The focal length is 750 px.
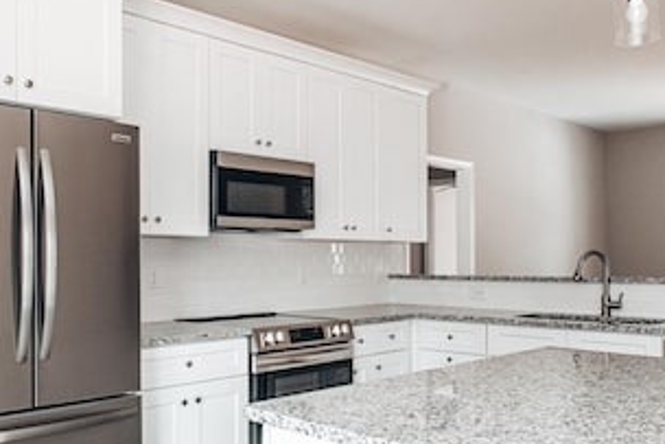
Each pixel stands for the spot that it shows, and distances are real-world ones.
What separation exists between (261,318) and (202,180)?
90 centimetres

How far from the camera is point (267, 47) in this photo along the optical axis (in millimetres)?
3972

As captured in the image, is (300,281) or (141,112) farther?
(300,281)

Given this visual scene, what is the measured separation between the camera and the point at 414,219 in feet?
16.9

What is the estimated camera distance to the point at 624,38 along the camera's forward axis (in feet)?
7.74

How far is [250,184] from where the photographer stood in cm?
376

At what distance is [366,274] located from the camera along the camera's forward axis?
17.3 feet

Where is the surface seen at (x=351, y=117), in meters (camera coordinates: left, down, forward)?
(-0.10, -0.64, 4.58)

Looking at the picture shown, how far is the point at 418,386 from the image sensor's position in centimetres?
202

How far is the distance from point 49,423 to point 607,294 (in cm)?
305

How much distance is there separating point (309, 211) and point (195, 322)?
33.9 inches

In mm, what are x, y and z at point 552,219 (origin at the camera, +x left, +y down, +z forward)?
(-2141, -33, 7909)

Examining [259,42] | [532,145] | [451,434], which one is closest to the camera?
[451,434]

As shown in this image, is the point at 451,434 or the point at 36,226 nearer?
the point at 451,434

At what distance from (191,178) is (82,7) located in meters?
1.07

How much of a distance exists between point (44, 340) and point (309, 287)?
98.6 inches

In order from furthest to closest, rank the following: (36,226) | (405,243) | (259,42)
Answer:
(405,243), (259,42), (36,226)

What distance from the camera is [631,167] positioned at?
8946 millimetres

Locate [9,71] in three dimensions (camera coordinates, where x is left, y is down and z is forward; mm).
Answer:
(1109, -518, 2444)

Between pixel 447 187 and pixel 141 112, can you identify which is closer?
pixel 141 112

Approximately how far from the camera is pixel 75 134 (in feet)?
8.20

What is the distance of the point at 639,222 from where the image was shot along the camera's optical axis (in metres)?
8.87

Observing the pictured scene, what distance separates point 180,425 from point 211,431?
190mm
